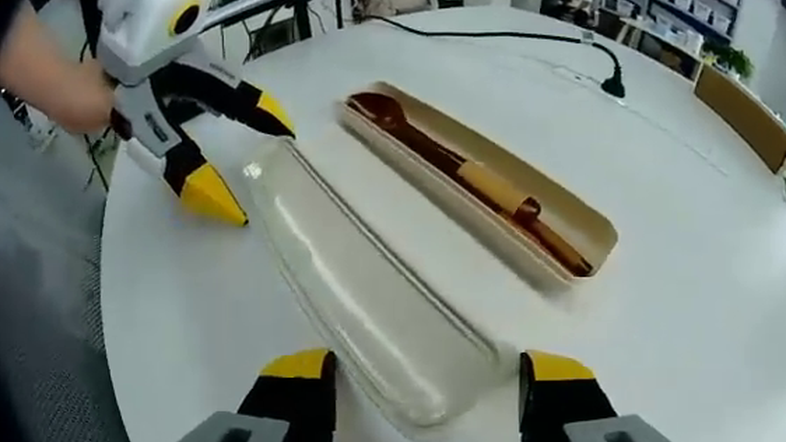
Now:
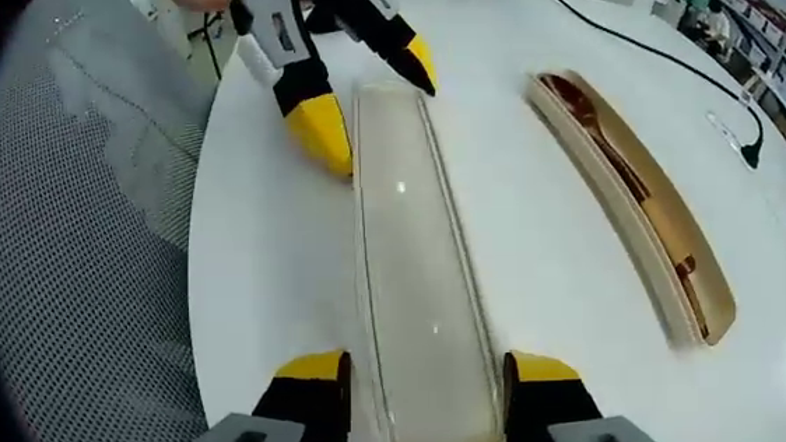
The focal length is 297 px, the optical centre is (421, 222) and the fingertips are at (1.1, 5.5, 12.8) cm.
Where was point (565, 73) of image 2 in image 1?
[374, 87]
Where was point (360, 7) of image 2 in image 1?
[210, 86]
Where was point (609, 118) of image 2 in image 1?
[416, 110]
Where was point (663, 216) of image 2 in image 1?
[491, 173]
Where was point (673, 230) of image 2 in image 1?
[507, 181]
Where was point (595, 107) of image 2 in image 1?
[402, 105]
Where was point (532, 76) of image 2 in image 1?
[340, 102]
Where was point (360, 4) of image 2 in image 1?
[210, 83]
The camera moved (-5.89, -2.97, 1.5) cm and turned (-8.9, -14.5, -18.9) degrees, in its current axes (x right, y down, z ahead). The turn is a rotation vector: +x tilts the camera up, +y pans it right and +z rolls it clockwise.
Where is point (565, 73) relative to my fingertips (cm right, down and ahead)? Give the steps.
In image 1: (374, 87)
Lens distortion: too large to triangulate
Estimated depth ≈ 21.4 cm
Right of the camera ≈ 12.6 cm
Down from the camera ≈ -13.0 cm
Offset = (right, down, depth) - fingertips = (12.6, -13.0, 21.4) - (1.1, 5.5, 12.8) = (11.5, -18.5, 8.6) cm
Between the fingers? no
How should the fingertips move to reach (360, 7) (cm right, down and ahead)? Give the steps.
In image 1: (210, 86)
Lens distortion: too large to triangulate
Estimated depth ≈ 16.3 cm
Right of the camera ≈ -4.3 cm
Down from the camera ≈ -14.9 cm
Offset = (right, down, depth) - fingertips = (-4.3, -14.9, 16.3) - (1.1, 5.5, 12.8) = (-5.4, -20.4, 3.5) cm
Between the fingers? no
